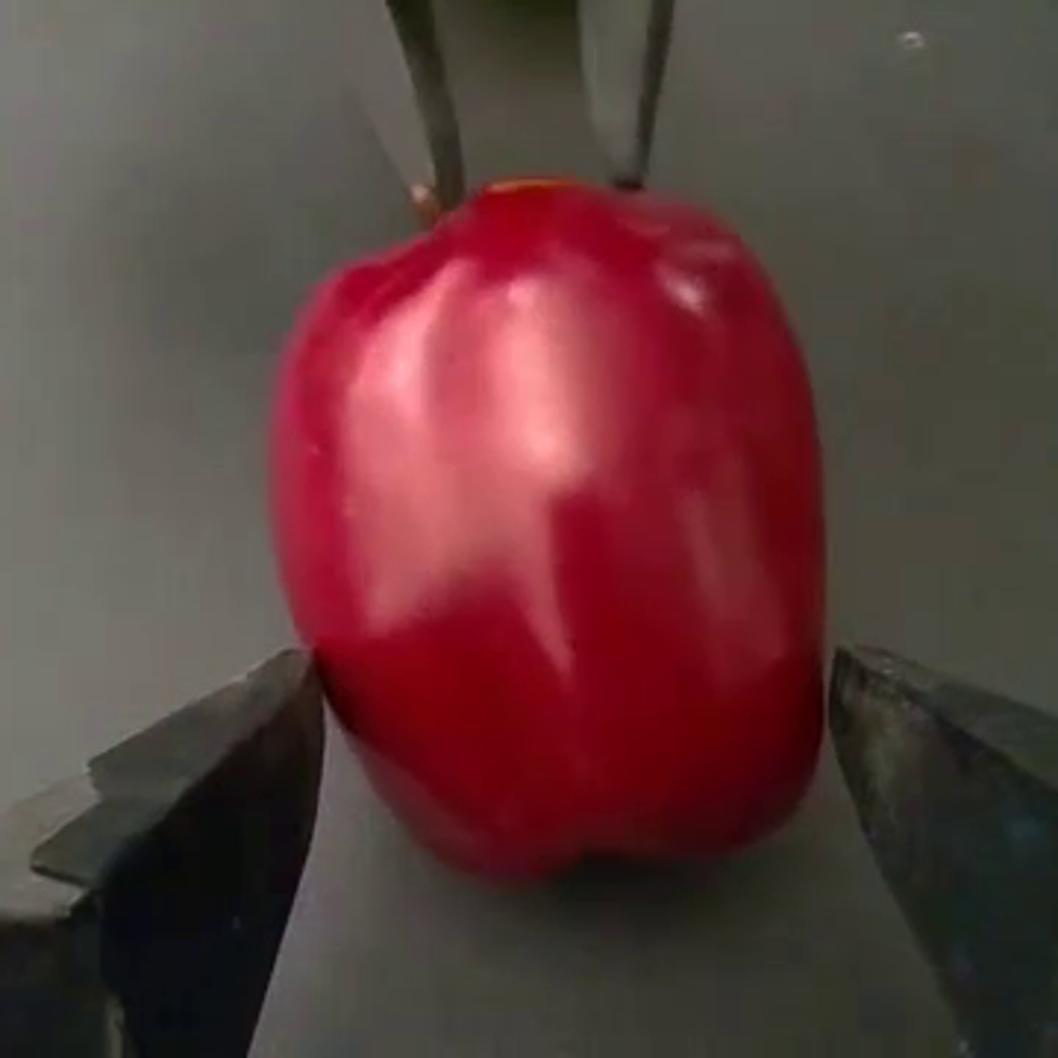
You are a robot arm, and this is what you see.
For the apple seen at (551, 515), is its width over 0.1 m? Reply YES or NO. NO
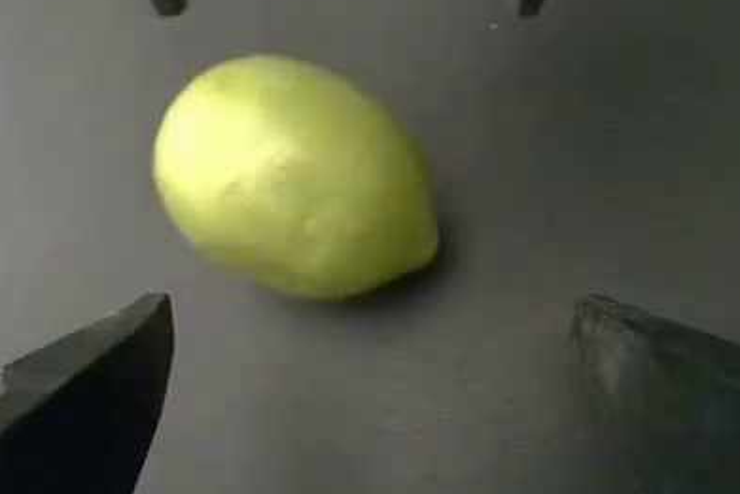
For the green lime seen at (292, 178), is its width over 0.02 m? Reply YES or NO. YES
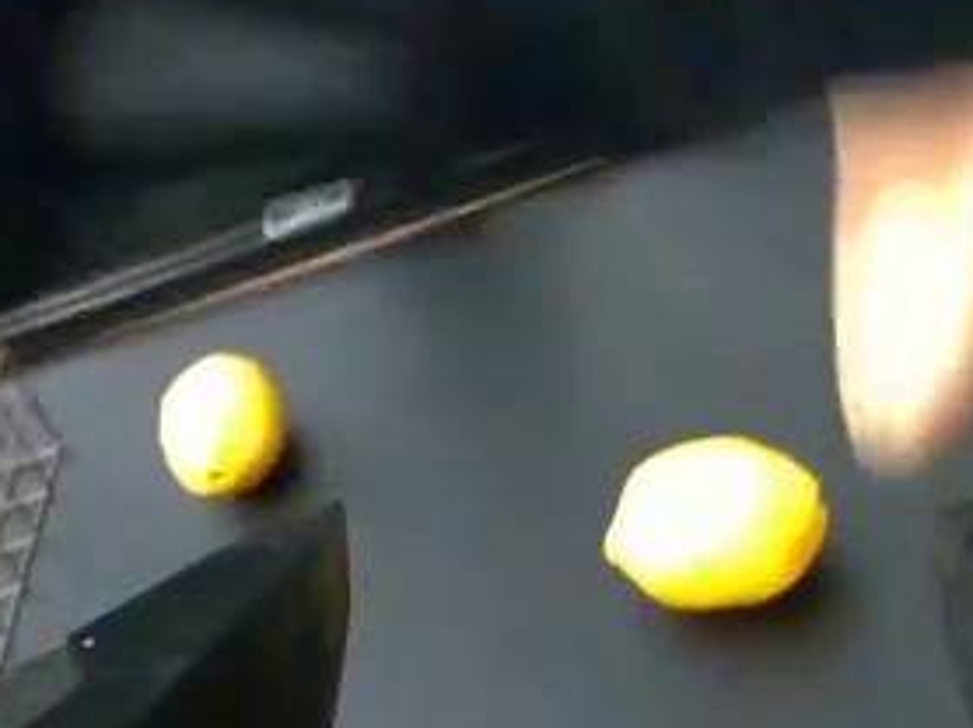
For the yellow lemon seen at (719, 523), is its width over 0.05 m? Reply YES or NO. YES
